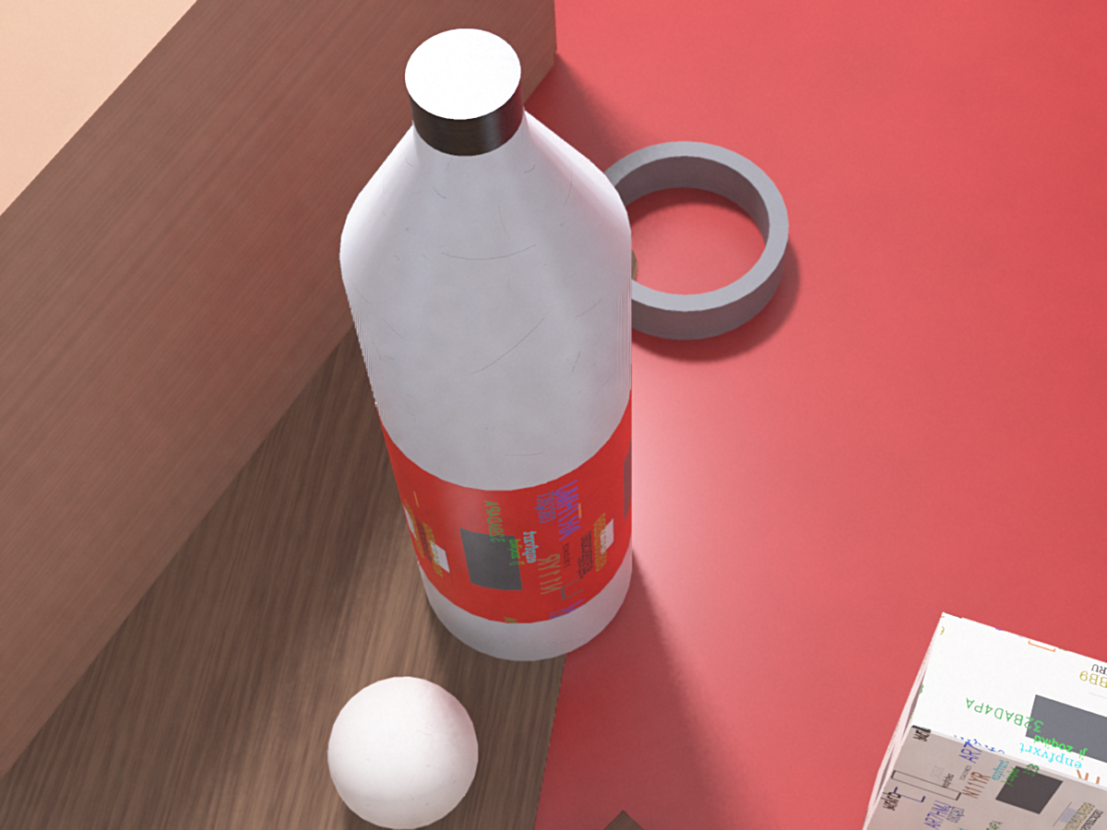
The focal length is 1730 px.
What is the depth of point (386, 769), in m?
0.627
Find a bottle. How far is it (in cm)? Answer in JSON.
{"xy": [499, 355], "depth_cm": 49.6}
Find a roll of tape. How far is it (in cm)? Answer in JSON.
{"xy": [731, 184], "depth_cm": 79.9}
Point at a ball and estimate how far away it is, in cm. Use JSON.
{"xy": [402, 752], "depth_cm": 62.8}
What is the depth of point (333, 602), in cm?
71.8
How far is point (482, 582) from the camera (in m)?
0.636
